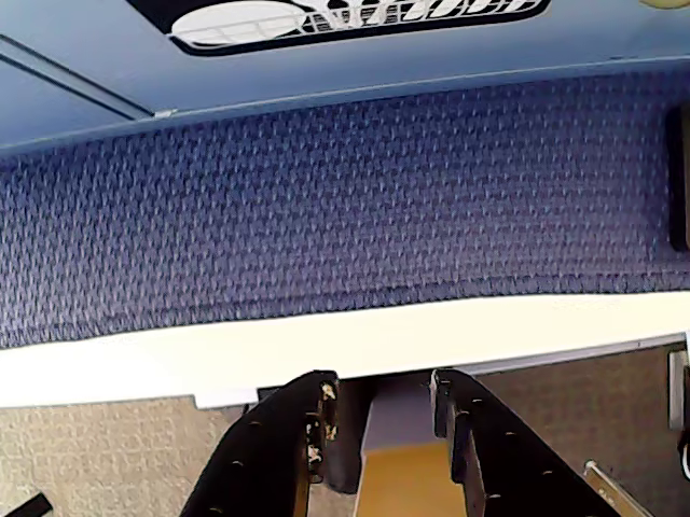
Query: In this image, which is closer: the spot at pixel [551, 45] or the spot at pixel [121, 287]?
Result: spot at pixel [551, 45]
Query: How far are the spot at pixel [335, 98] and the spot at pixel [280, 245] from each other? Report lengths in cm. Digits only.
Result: 7.6
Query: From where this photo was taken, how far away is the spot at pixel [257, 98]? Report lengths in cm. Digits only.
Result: 32.5
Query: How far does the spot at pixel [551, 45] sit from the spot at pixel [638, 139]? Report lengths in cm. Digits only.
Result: 8.0
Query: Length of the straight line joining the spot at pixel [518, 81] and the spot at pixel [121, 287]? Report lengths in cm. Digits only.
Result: 22.2
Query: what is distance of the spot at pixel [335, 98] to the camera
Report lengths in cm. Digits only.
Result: 33.4
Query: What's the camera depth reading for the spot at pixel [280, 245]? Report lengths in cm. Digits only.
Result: 34.7
